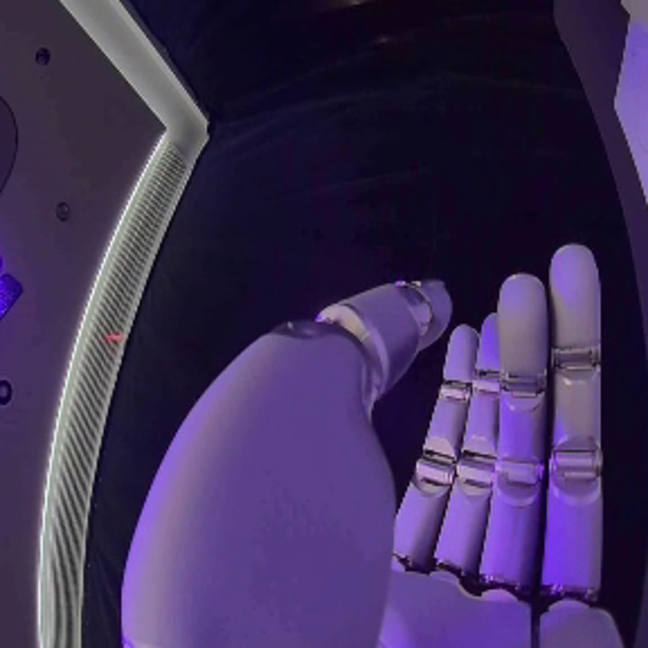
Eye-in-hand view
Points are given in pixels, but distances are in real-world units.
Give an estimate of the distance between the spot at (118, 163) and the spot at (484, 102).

1508 mm

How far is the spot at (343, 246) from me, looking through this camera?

875 mm

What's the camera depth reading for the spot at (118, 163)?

1235 mm

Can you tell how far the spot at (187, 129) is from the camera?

1444 mm

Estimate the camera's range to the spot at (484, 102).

857 mm

